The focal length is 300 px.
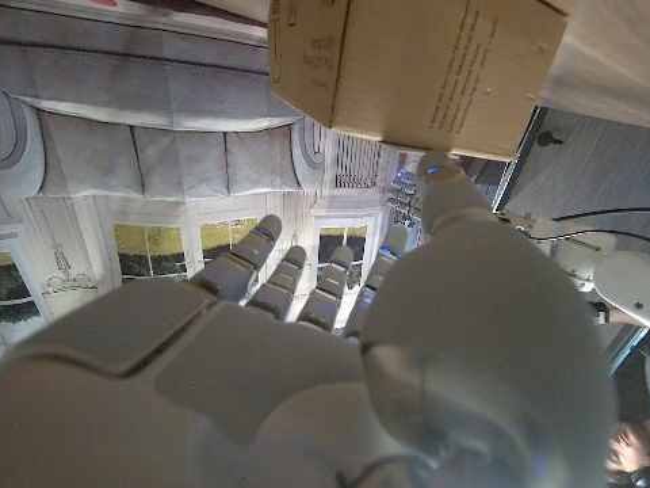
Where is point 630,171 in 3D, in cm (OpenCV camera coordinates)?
(166.1, -36.4, 149.1)

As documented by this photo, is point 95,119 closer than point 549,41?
No

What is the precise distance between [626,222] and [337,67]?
2.152 m

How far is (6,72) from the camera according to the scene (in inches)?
23.25

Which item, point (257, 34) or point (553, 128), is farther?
point (553, 128)

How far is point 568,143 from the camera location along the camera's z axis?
176.3cm

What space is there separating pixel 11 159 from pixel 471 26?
841 mm

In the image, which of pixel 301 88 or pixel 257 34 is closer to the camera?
pixel 301 88

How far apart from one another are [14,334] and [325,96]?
104.3 centimetres

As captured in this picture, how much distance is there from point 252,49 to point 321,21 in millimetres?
617

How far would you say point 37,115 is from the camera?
63.6cm

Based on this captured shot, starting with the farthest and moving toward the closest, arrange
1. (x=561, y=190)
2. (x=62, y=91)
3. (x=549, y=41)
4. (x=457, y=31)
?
(x=561, y=190) → (x=62, y=91) → (x=549, y=41) → (x=457, y=31)

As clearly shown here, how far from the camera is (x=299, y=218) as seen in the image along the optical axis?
91.1 cm

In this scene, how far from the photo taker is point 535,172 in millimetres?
1945

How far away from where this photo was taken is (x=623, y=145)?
1522 mm

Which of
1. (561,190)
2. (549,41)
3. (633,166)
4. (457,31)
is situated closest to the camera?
(457,31)

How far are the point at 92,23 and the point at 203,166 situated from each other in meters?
0.287

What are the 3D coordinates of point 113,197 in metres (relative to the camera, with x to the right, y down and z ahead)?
(-0.483, -0.098, 0.743)

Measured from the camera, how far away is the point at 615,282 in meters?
0.359

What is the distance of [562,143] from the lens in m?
1.790

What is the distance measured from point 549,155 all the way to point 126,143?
7.418ft

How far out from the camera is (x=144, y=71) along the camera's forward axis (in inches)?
25.62

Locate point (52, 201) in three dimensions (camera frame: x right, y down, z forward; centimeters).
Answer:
(-58.4, -8.4, 70.8)
